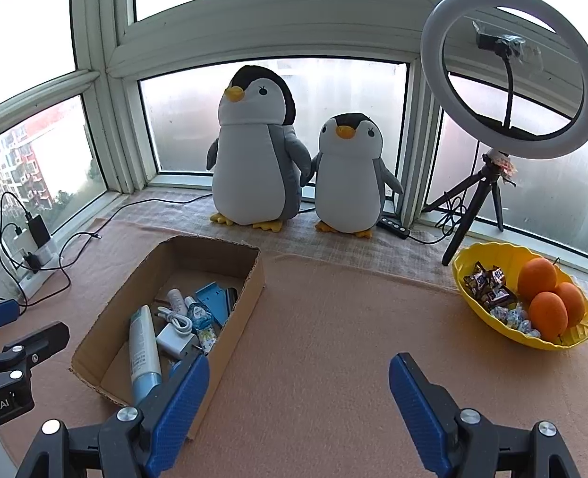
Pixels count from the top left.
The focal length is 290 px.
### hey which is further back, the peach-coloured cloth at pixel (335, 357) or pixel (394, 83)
Pixel (394, 83)

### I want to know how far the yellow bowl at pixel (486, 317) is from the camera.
Approx. 309mm

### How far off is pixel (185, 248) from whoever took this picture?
Approx. 442mm

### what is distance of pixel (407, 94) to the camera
Approx. 446mm

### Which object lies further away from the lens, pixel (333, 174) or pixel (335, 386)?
Pixel (333, 174)

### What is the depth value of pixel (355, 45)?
Approx. 399mm

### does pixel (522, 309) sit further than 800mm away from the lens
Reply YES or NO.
NO

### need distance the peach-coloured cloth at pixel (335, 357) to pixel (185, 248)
Approx. 281mm

